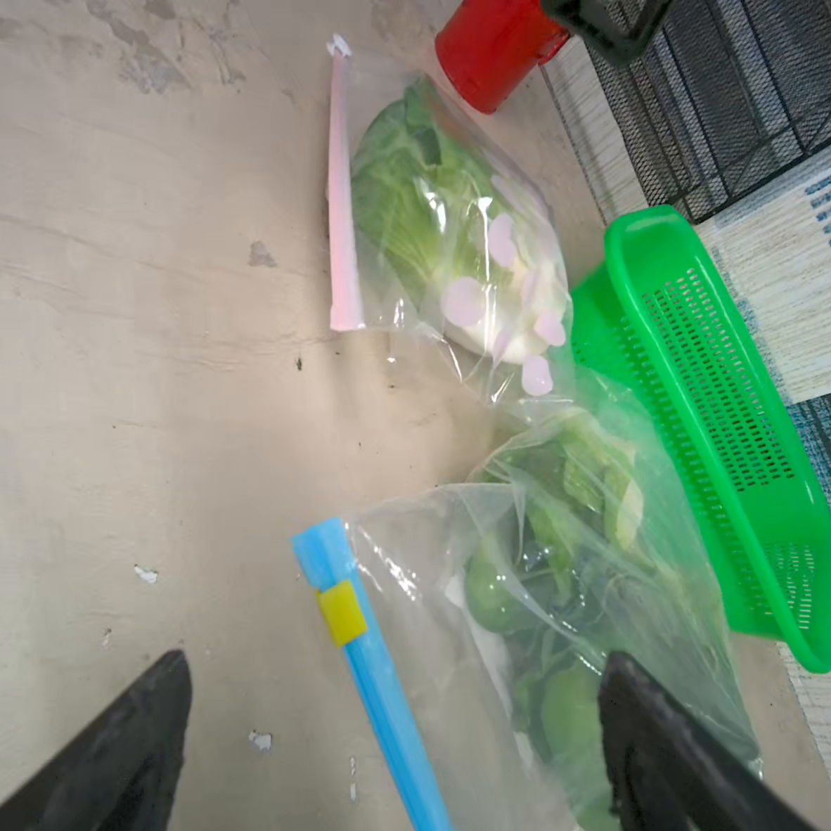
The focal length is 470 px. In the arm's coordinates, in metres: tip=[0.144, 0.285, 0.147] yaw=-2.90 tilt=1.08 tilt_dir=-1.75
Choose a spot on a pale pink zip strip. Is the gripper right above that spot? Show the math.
Pale pink zip strip: pixel (346, 294)
Spot straight below the gripper: (194, 681)
Gap right in the picture ≈ 0.011 m
Gap up in the picture ≈ 0.136 m
Picture right, in the arm's axes = (cos(yaw), sin(yaw)) = (cos(-2.90), sin(-2.90)) = (-0.971, -0.239)
Picture up, in the arm's axes = (-sin(yaw), cos(yaw)) = (0.239, -0.971)
Move = gap right · picture right + gap up · picture up = 0.011 · (-0.971, -0.239) + 0.136 · (0.239, -0.971) = (0.022, -0.135) m
Target = tip + move = (0.144, 0.285) + (0.022, -0.135) = (0.166, 0.150) m
Length of the move = √(0.022² + (-0.135)²) = 0.137 m
Lined up (within 0.02 m)? 0.137 ≥ 0.02, so no
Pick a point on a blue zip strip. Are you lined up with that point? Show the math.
Blue zip strip: pixel (323, 549)
Spot straight below the gripper: (194, 681)
Gap right in the picture ≈ -0.003 m
Gap up in the picture ≈ 0.031 m
Picture right, in the arm's axes = (cos(yaw), sin(yaw)) = (cos(-2.90), sin(-2.90)) = (-0.971, -0.239)
Picture up, in the arm's axes = (-sin(yaw), cos(yaw)) = (0.239, -0.971)
Move = gap right · picture right + gap up · picture up = -0.003 · (-0.971, -0.239) + 0.031 · (0.239, -0.971) = (0.010, -0.029) m
Target = tip + move = (0.144, 0.285) + (0.010, -0.029) = (0.154, 0.256) m
Length of the move = √(0.010² + (-0.029)²) = 0.031 m
Lined up (within 0.02 m)? 0.031 ≥ 0.02, so no
